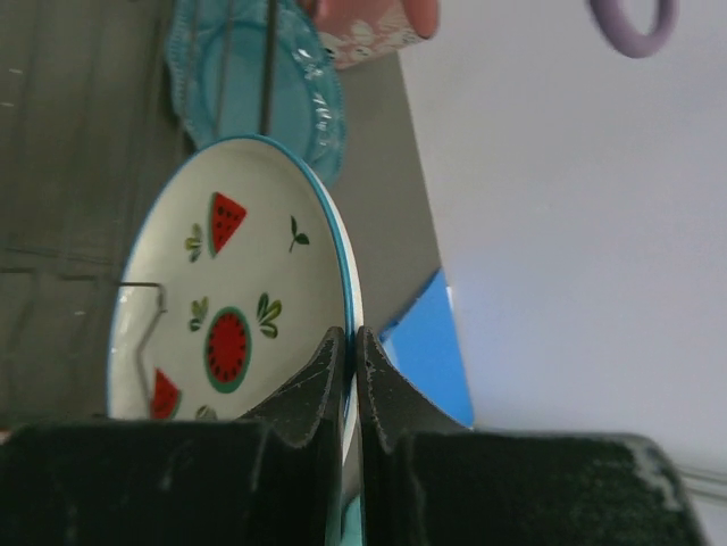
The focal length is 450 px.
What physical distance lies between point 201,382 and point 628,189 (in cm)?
54.5

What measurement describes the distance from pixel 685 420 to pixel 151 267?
2.379ft

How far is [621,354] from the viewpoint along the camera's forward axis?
2.089ft

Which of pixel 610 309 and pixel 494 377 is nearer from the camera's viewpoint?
pixel 610 309

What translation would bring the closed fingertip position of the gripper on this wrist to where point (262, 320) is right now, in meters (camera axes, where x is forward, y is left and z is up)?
(0.045, 0.040, 0.001)

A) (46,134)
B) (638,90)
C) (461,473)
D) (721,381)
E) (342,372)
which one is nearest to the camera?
(461,473)

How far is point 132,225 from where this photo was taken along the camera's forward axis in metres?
0.316

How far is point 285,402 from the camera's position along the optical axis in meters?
0.086

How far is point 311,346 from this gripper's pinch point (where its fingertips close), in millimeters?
28

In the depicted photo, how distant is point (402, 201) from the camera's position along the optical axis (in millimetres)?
623

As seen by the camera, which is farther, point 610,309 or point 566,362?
point 566,362

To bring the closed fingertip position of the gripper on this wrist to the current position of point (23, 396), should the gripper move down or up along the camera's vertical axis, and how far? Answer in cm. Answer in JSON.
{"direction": "down", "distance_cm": 5.1}

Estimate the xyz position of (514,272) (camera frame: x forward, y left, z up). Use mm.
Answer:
(671, -227, 7)

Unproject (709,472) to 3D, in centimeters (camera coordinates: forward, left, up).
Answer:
(64.0, -50.3, -28.4)

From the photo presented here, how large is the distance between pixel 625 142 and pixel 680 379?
0.337m

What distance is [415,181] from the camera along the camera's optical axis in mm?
653

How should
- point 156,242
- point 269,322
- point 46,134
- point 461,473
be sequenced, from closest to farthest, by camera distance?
point 461,473
point 269,322
point 156,242
point 46,134

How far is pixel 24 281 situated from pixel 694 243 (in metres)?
0.661

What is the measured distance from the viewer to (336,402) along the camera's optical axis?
3.49 inches

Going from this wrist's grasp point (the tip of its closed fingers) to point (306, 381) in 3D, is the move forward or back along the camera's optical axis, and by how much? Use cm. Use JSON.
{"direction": "back", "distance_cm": 5.2}

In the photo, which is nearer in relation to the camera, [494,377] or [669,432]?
[669,432]

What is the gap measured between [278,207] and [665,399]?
2.228 feet

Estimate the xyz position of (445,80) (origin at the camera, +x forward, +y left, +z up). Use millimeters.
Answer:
(602, -112, 267)

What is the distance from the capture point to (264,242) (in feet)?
0.631

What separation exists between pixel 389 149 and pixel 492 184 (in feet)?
0.519

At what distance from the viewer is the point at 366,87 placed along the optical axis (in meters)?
0.551

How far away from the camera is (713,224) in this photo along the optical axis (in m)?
0.513
